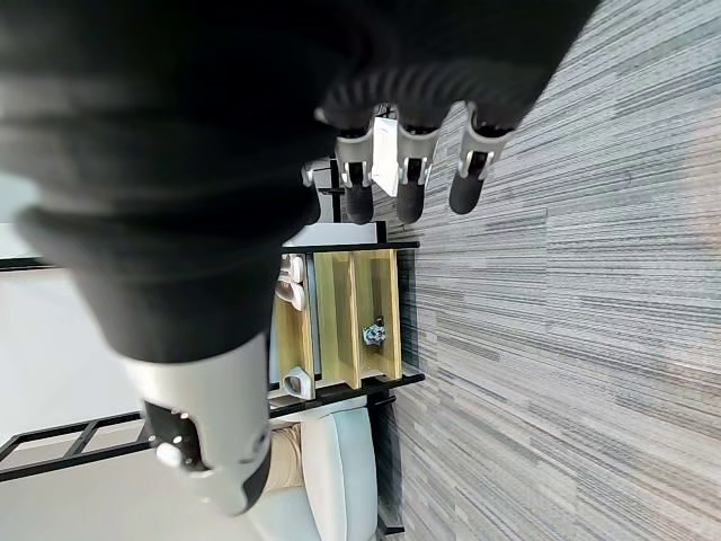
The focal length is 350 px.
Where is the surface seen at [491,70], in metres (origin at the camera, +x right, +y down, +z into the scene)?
(0.027, -0.041, 0.066)

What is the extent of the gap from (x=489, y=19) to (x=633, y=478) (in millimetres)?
906

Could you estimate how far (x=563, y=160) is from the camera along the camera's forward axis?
0.75 m

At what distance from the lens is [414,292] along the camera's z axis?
1.36 m

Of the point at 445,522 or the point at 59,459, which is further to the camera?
the point at 445,522

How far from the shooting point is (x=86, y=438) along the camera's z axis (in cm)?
102.7

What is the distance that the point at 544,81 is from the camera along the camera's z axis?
0.239 ft

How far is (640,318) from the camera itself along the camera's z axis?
2.112 feet

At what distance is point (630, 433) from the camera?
672 mm

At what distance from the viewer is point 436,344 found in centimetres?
125.2

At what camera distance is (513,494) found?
37.99 inches

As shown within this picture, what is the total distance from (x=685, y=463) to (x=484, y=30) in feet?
2.76

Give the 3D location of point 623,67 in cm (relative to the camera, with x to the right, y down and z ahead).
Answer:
(50.1, -40.4, 62.6)

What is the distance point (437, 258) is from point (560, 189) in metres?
0.48

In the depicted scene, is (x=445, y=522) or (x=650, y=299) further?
(x=445, y=522)

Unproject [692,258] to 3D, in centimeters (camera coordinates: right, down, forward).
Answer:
(55.9, -5.0, 56.3)

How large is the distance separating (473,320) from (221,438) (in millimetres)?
1077

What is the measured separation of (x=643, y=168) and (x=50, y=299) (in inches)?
63.97

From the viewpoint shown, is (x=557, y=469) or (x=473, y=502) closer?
(x=557, y=469)

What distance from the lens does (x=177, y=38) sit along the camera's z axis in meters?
0.04

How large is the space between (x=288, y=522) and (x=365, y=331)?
1.04 m

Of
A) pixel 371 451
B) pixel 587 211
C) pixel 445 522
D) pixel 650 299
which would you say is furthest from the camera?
pixel 371 451

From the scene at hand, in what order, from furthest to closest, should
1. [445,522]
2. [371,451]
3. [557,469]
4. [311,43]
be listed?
1. [371,451]
2. [445,522]
3. [557,469]
4. [311,43]
